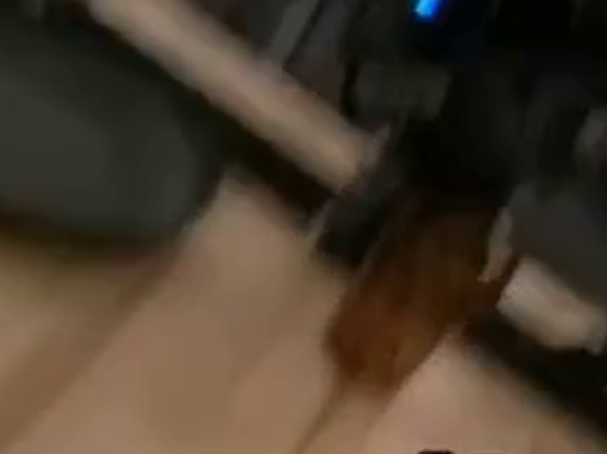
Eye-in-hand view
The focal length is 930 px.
the point at column 392, row 412 camera range: 23.4 inches.
larger camera distance the point at column 591, row 127 or the point at column 44, row 168: The point at column 44, row 168.
the point at column 79, row 314 distance from viewpoint: 20.6 inches.
the point at column 522, row 47 observed depth: 19.6 inches.
